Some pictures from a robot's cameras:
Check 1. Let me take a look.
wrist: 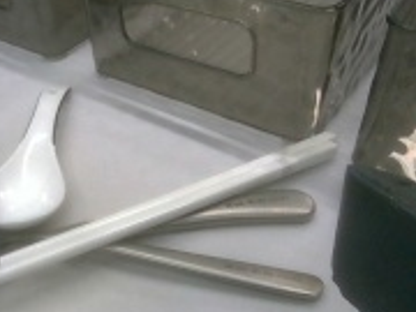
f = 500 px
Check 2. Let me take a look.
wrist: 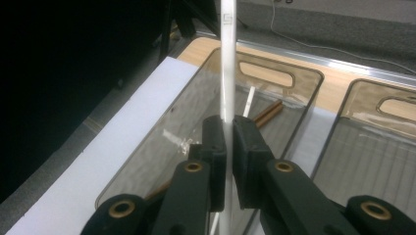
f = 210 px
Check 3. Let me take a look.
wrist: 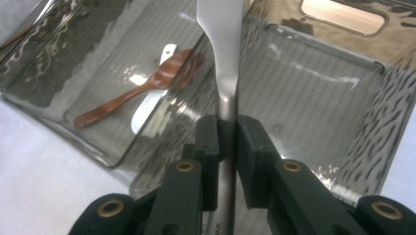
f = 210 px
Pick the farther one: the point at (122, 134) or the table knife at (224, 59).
The point at (122, 134)

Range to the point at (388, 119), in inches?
About 7.1 in

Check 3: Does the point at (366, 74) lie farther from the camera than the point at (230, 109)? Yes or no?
Yes

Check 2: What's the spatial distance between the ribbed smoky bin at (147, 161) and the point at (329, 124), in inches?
About 9.8 in

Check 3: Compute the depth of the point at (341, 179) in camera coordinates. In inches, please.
About 8.0 in

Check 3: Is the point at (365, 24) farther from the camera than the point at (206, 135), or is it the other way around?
The point at (365, 24)

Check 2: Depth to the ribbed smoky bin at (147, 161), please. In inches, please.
About 11.1 in

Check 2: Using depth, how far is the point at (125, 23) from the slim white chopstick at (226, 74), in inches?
About 55.5 in

